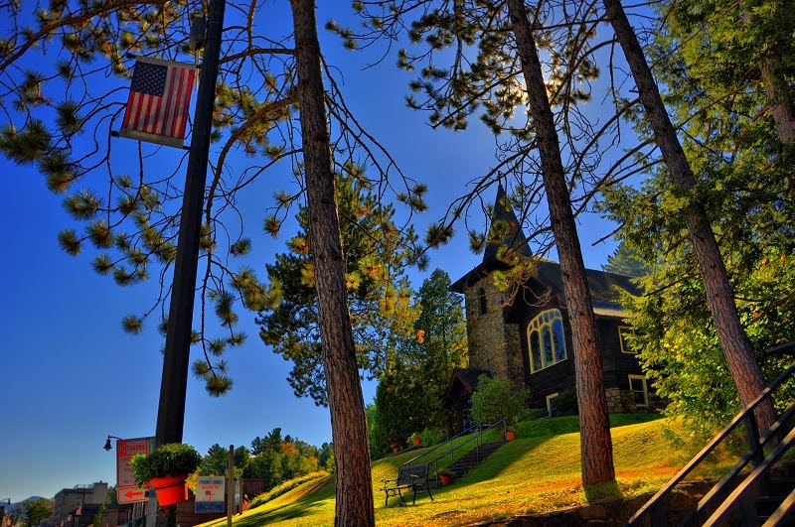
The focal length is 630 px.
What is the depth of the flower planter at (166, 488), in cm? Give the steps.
Edges: (150, 485), (187, 485)
Actual size ≈ 24.9 cm
Size in pixels = 187 - 150 = 37 px
Depth = focal length · actual size / size in pixels = 630 · 24.9 / 37 = 424.0 cm
